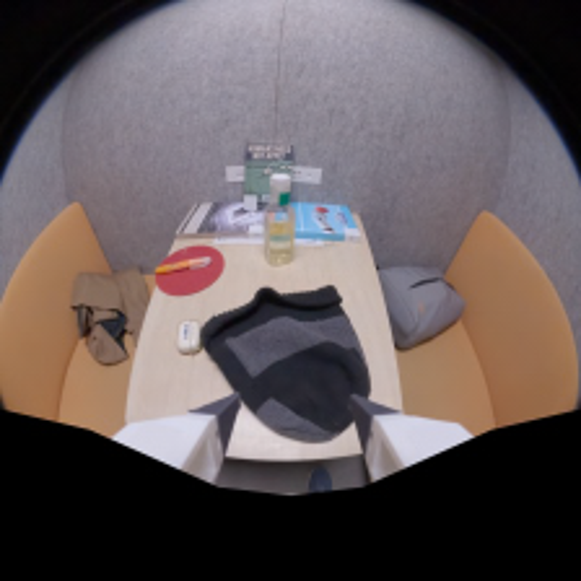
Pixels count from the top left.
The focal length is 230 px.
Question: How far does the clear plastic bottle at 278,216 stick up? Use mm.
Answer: 195 mm

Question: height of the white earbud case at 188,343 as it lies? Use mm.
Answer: 22 mm

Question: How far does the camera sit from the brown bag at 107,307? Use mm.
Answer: 616 mm

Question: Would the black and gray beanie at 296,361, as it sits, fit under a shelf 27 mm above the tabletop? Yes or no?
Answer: No

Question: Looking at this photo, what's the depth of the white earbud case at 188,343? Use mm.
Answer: 341 mm

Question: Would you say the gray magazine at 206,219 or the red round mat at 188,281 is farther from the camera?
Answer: The gray magazine

